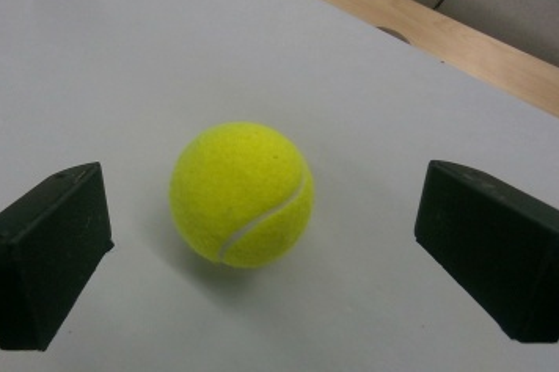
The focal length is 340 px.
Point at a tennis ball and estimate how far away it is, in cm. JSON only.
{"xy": [242, 190], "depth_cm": 13.3}
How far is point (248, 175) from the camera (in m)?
0.13
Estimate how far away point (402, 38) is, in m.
0.32
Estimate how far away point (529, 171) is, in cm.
22.6
